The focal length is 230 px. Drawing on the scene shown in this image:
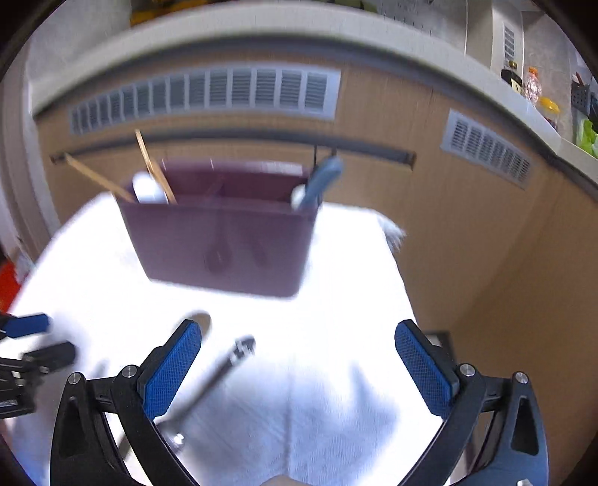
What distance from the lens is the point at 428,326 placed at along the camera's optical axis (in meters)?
0.654

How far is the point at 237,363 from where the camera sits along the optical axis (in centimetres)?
17.1

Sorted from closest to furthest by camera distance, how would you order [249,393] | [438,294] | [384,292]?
[249,393] < [384,292] < [438,294]

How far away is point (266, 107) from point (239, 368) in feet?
1.123

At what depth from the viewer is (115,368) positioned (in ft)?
0.456

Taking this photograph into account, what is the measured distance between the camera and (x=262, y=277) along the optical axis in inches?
8.00

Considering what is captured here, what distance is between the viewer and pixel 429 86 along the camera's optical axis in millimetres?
248

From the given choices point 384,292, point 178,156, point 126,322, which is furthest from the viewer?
point 178,156

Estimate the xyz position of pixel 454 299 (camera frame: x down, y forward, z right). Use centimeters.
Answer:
(13.7, 56.2, 47.0)

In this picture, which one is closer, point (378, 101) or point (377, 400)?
point (377, 400)

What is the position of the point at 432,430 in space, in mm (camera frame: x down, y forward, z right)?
(152, 127, 116)

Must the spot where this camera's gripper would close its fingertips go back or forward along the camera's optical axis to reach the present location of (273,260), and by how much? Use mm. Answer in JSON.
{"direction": "forward", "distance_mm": 59}

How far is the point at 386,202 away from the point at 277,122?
0.235m

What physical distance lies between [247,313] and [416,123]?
36.9cm

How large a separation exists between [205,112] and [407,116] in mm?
325

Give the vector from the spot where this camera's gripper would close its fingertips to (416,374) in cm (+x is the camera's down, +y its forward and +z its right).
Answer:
(1.4, -5.2, 4.9)

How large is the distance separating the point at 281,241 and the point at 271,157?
23.3 cm

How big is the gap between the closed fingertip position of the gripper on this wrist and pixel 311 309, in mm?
97

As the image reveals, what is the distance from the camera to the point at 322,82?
0.270m

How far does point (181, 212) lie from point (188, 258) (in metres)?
0.049

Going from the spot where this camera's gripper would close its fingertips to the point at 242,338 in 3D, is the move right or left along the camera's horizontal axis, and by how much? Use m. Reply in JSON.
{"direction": "left", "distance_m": 0.050}

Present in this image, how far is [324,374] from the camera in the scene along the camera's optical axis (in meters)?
0.173

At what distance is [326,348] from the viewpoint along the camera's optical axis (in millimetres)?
192

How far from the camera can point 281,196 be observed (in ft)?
0.746

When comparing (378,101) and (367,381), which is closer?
(367,381)

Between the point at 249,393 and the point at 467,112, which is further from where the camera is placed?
the point at 467,112

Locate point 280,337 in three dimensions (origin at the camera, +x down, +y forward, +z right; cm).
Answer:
(7.5, 19.7, -1.5)
